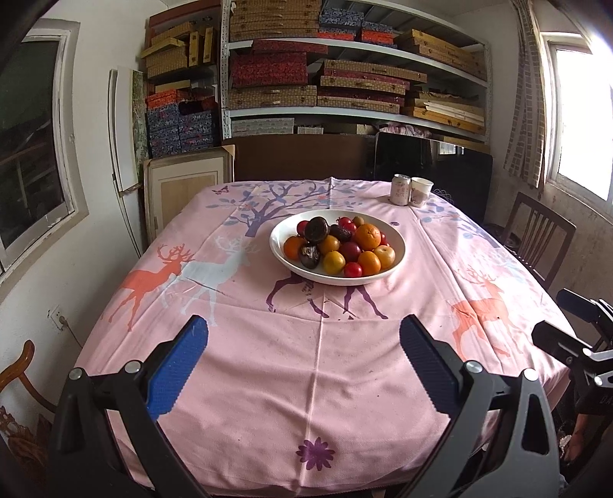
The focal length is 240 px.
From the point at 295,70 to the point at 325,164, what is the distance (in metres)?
0.61

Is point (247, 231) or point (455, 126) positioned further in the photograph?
point (455, 126)

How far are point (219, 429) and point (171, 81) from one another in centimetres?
194.9

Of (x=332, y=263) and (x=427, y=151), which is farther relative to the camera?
(x=427, y=151)

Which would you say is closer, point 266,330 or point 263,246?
point 266,330

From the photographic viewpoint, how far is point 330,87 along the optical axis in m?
1.17

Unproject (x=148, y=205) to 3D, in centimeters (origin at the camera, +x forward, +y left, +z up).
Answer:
(131.8, 104.0, 31.2)

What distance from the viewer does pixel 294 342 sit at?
278 millimetres

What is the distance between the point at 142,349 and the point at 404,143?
1.51m

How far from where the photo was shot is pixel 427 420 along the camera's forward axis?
0.548ft

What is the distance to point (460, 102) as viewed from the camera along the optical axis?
1191 millimetres

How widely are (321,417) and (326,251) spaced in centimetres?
26.4

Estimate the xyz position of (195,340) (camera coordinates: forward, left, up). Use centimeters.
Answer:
(9.6, 5.0, -4.1)

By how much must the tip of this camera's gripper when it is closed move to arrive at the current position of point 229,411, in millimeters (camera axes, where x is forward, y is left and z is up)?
(57, 73, -123)

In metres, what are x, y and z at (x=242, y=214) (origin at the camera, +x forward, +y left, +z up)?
(0.605, 0.160, 0.099)

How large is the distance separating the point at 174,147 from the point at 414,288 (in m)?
1.65

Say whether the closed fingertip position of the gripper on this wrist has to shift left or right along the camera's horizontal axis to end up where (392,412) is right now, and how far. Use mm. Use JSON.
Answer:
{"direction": "right", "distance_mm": 91}

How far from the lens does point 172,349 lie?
0.08 m

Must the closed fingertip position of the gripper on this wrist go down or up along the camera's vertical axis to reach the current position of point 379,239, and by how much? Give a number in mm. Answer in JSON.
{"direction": "up", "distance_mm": 58}

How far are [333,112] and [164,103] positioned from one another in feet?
3.81

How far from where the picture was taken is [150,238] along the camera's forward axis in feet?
4.64

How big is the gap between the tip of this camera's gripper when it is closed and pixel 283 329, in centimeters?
18.0

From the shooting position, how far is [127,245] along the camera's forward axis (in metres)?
1.23

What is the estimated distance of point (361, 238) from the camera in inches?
15.55

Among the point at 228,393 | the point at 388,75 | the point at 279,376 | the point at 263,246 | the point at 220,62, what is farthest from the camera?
the point at 388,75

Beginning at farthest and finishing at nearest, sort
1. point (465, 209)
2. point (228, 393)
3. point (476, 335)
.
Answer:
1. point (465, 209)
2. point (476, 335)
3. point (228, 393)

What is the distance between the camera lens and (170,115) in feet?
4.00
